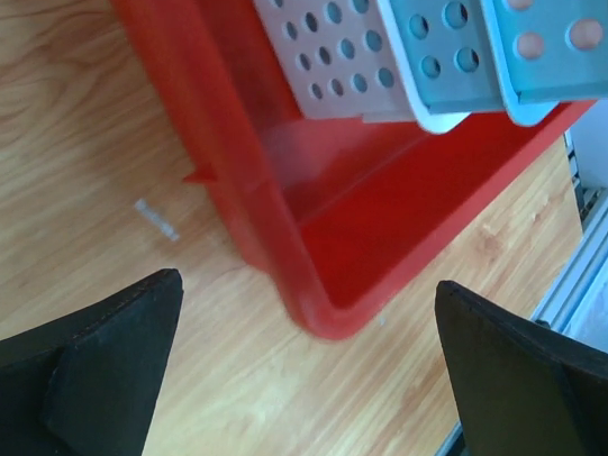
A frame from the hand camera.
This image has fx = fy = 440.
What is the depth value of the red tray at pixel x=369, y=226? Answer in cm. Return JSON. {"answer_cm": 22}
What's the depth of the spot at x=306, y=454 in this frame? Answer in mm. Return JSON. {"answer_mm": 274}
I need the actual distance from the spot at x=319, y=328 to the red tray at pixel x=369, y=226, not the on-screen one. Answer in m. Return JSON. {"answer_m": 0.07}
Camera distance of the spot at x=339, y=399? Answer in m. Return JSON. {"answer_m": 0.29}
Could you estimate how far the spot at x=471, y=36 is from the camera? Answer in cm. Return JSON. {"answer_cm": 14}
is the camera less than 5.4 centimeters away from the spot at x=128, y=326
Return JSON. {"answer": false}
